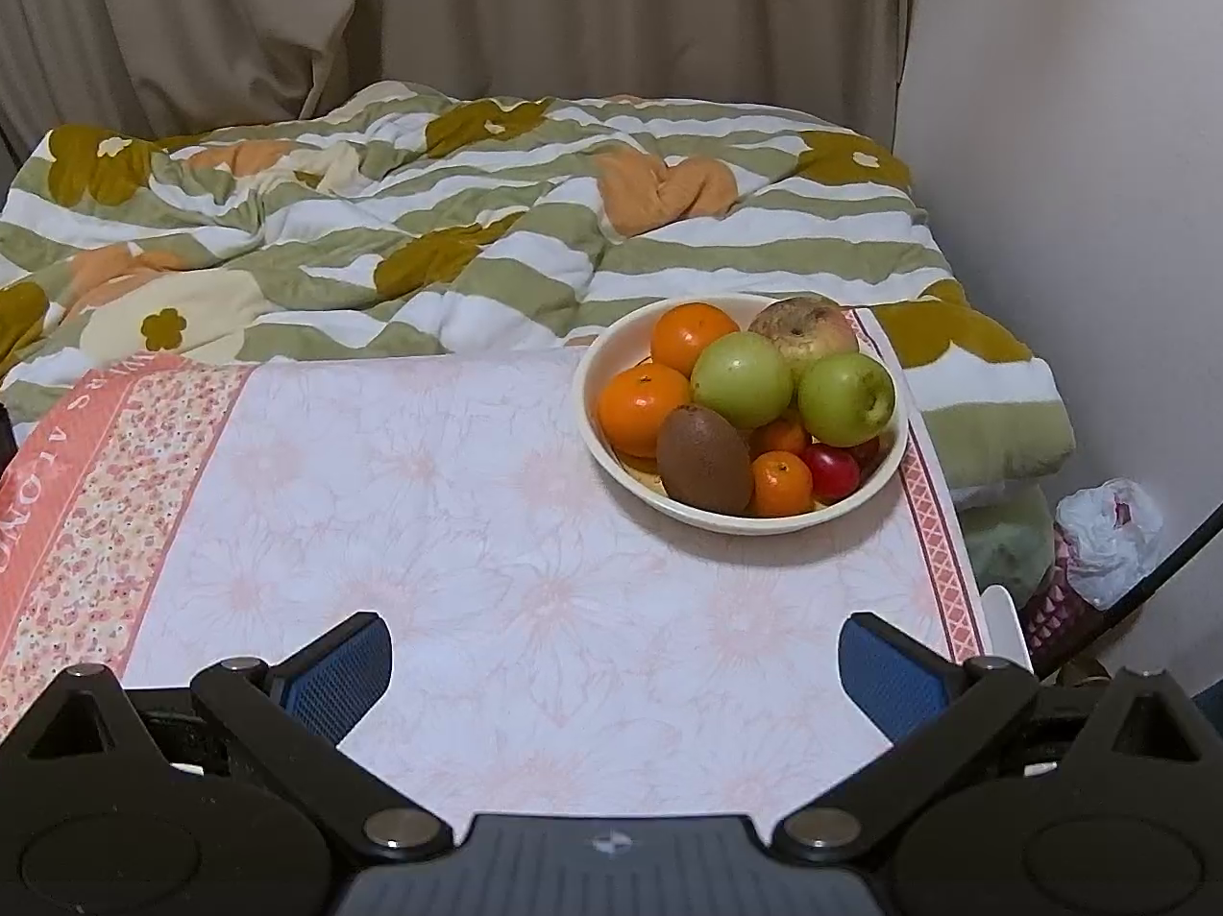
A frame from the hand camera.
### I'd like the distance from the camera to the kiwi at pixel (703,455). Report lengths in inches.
13.9

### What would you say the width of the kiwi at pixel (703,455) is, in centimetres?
4.7

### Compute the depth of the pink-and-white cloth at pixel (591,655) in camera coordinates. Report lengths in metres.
0.339

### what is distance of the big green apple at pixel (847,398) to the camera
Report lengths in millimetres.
357

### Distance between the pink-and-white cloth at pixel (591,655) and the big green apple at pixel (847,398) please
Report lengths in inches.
7.2

